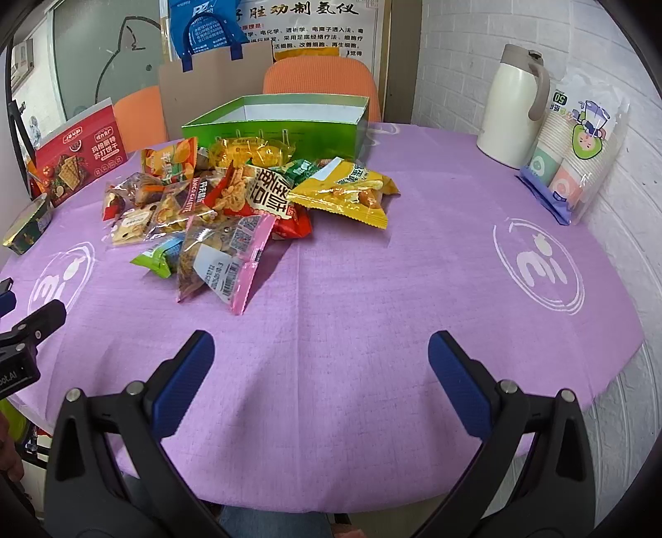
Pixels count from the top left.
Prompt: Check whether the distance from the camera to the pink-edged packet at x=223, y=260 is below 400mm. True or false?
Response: True

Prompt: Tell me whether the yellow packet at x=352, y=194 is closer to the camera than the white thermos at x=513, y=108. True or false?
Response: True

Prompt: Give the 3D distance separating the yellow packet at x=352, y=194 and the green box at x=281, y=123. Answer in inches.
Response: 6.4in

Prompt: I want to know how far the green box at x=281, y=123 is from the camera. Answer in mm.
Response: 295mm

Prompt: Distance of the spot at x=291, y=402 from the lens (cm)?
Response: 13.8cm

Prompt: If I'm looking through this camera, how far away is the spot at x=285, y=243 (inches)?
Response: 9.1in

